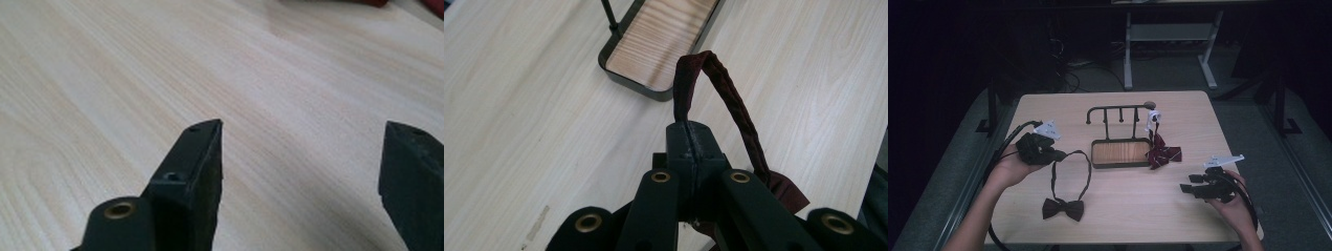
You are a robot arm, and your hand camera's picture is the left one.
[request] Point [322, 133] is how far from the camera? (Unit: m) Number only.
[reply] 0.14
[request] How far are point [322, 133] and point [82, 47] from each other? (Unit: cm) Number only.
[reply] 15
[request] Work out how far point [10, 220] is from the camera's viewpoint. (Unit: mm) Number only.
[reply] 177
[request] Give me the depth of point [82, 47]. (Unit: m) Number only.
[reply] 0.22
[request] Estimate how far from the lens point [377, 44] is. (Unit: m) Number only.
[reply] 0.15
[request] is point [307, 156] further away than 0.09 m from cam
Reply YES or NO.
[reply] YES.
